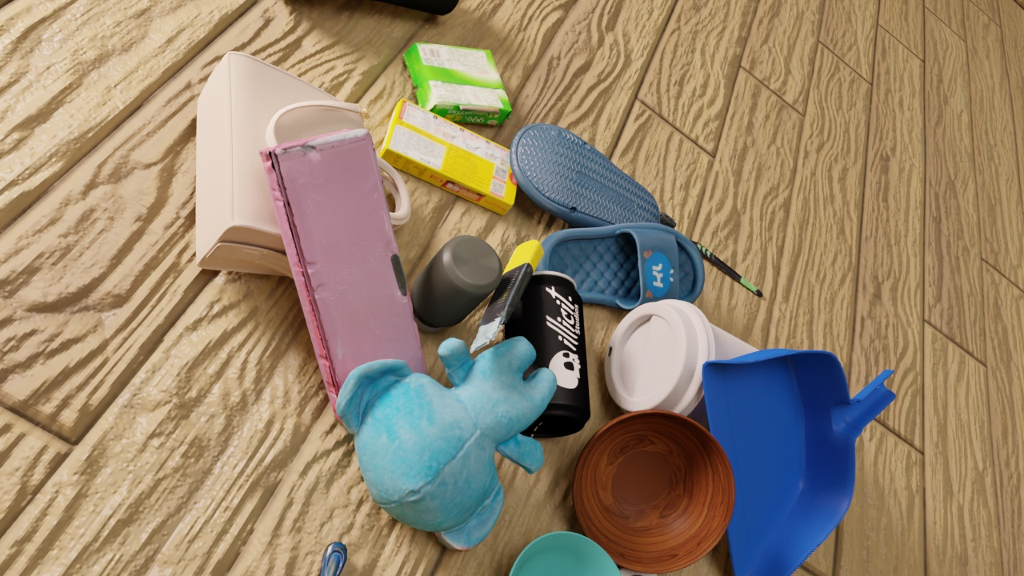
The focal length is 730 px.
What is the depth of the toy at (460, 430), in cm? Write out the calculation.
Edges: (336, 400), (552, 398)
Physical size across the line of sight ≈ 18.1 cm
Apparent size = sqrt((552 - 336)^2 + (400 - 398)^2) = 216 px
Distance from the camera = focal length * physical size / apparent size = 730 * 18.1 / 216 = 61.2 cm
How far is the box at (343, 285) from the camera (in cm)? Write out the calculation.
Edges: (267, 149), (334, 409)
Physical size across the line of sight ≈ 21.9 cm
Apparent size = sqrt((334 - 267)^2 + (409 - 149)^2) = 268 px
Distance from the camera = focal length * physical size / apparent size = 730 * 21.9 / 268 = 59.7 cm
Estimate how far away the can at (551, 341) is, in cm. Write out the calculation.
Edges: (540, 271), (551, 438)
Physical size across the line of sight ≈ 16.1 cm
Apparent size = sqrt((551 - 540)^2 + (438 - 271)^2) = 167 px
Distance from the camera = focal length * physical size / apparent size = 730 * 16.1 / 167 = 70.4 cm
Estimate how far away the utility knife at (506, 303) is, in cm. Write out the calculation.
Edges: (533, 239), (473, 353)
Physical size across the line of sight ≈ 11.5 cm
Apparent size = sqrt((533 - 473)^2 + (353 - 239)^2) = 129 px
Distance from the camera = focal length * physical size / apparent size = 730 * 11.5 / 129 = 65.1 cm
